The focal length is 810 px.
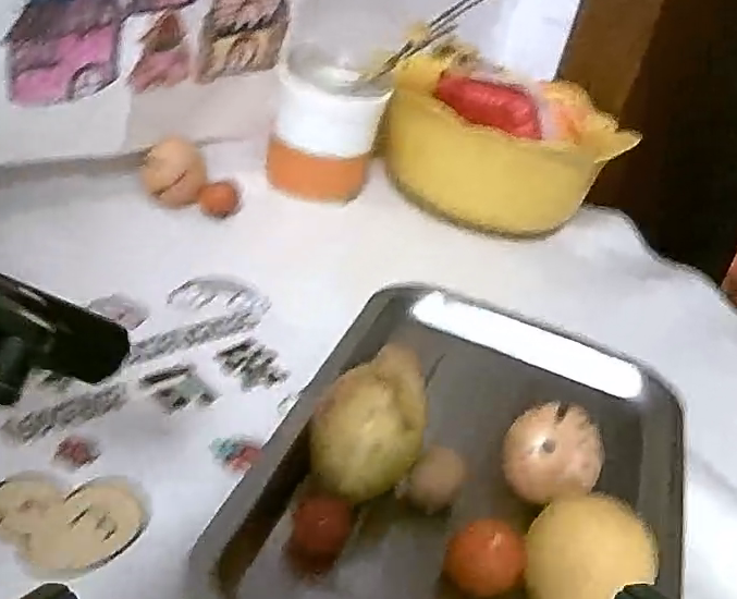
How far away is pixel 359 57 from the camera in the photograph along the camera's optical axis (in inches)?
24.58

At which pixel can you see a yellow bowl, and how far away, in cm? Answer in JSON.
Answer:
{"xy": [489, 179], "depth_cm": 61.0}

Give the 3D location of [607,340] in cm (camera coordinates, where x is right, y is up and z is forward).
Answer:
(17.3, -2.7, 57.2)

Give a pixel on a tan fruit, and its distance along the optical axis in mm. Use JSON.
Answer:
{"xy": [174, 166], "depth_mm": 551}

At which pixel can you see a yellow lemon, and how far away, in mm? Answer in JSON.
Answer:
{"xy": [589, 560], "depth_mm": 314}

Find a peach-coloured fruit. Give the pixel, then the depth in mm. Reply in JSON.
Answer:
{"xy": [552, 451], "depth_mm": 385}

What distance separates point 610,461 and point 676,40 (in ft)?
1.563

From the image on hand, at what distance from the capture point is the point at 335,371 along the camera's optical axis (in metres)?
0.439

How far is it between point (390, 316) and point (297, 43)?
0.246 m

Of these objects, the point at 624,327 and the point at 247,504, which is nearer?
the point at 247,504

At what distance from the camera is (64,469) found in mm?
344

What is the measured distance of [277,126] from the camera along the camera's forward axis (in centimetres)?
61.5

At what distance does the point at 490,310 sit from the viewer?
0.528 m

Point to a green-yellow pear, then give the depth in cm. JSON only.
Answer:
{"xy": [367, 434], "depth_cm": 35.4}

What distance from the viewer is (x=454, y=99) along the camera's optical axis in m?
0.676

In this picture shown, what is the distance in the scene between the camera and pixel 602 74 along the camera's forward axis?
0.732 metres

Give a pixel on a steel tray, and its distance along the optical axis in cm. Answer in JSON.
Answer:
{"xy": [510, 342], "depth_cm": 52.0}

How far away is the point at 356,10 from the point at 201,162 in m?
0.194

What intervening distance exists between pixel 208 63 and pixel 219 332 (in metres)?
0.216

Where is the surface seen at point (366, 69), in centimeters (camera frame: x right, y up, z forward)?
(-0.1, 17.6, 60.5)

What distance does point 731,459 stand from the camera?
484mm

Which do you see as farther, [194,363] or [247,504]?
[194,363]

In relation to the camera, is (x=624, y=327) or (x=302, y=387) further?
(x=624, y=327)
